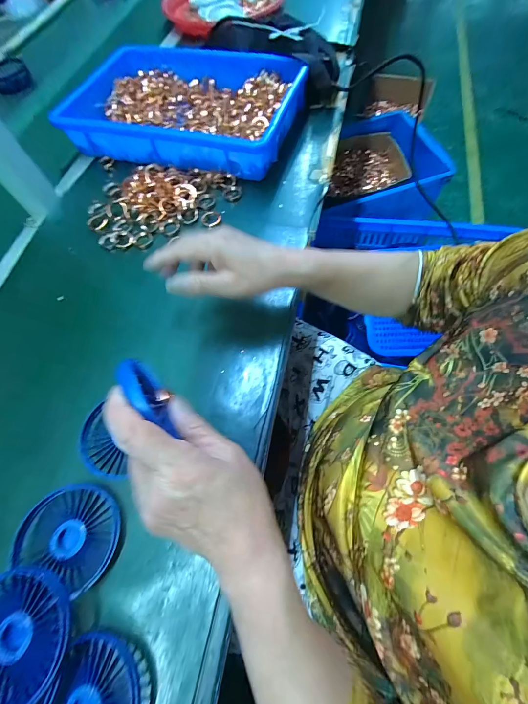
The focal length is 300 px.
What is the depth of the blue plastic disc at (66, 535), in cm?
26.6
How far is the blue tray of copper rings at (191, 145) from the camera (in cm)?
47.4
